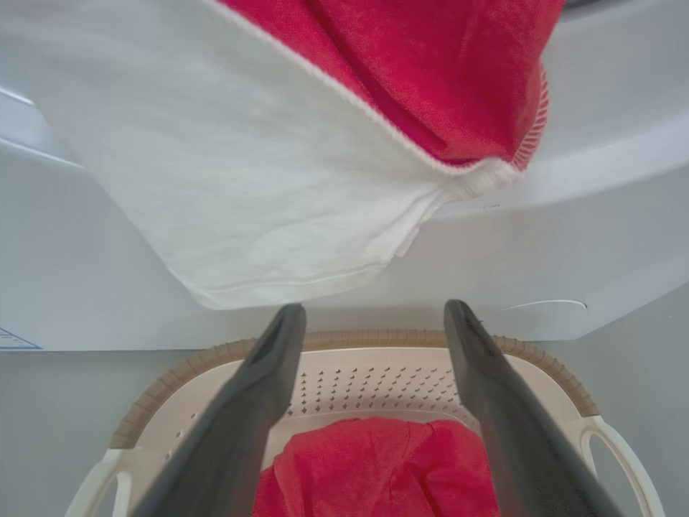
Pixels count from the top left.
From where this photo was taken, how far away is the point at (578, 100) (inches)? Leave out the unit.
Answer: 5.2
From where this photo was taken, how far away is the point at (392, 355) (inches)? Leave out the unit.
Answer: 10.8
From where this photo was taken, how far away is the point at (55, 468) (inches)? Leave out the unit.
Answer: 11.0
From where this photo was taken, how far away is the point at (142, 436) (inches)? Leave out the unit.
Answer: 7.7
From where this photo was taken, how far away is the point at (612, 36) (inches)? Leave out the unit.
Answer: 4.5
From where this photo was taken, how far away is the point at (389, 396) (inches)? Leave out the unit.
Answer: 12.4
